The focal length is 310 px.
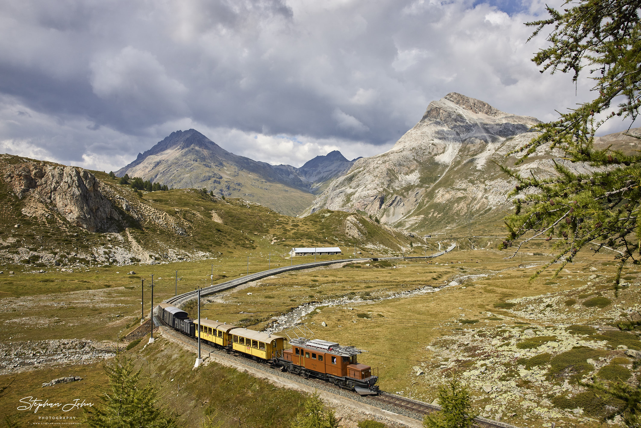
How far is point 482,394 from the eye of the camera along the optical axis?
94.3 feet

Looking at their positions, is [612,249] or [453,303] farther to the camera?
[453,303]

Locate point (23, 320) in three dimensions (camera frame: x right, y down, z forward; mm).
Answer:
(-54849, 19630, 56281)

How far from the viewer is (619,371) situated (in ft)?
82.7

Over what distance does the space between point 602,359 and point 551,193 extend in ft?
101

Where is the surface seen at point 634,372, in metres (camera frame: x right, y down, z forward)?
(25.60, 12.92, 24.86)

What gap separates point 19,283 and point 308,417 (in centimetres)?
9704

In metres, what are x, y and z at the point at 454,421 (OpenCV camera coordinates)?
(7.79, 12.04, 17.73)

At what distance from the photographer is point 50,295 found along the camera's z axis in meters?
72.1

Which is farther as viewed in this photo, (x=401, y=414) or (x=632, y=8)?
(x=401, y=414)

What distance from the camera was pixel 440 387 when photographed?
26859mm

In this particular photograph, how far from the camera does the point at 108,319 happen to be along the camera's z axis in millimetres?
61406

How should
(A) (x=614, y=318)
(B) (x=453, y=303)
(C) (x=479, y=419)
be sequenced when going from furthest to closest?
(B) (x=453, y=303) > (A) (x=614, y=318) > (C) (x=479, y=419)

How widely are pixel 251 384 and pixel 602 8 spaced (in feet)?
122

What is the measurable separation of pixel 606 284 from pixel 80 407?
81678mm

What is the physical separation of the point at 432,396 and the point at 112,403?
26.8 metres

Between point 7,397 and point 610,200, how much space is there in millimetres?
54451

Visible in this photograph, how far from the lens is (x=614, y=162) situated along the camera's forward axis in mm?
7152

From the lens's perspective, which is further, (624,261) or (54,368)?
(54,368)

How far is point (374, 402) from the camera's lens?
1049 inches

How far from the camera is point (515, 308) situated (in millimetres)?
60344

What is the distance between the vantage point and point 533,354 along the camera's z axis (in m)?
33.0

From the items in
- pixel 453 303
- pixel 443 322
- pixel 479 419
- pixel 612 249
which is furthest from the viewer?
pixel 453 303
